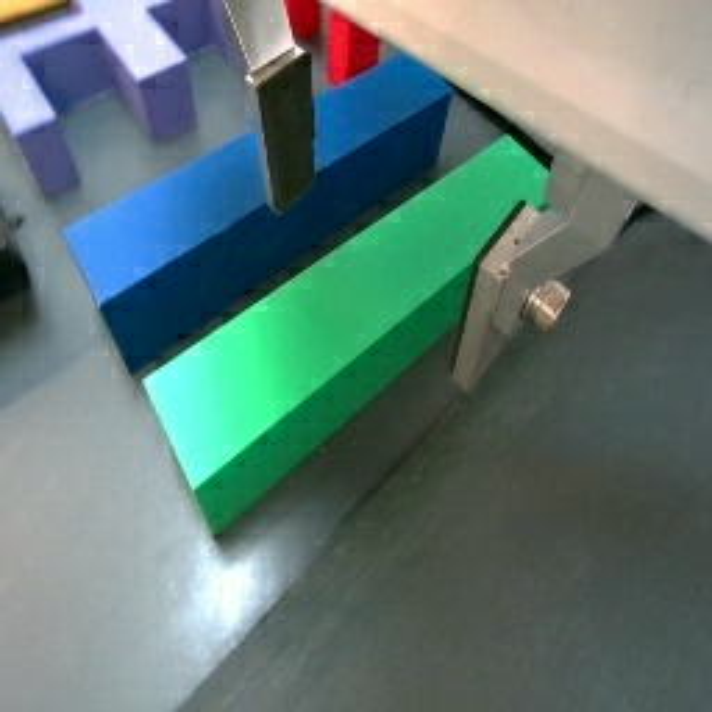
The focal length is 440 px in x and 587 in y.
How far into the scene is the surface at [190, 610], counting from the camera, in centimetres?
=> 15.5 centimetres
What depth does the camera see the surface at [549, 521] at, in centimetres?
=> 12.2 centimetres
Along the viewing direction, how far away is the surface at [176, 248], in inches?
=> 6.9 inches
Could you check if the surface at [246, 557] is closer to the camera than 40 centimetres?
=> yes
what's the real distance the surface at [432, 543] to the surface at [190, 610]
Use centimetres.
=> 8.9 centimetres
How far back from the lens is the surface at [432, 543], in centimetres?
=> 13.5 centimetres
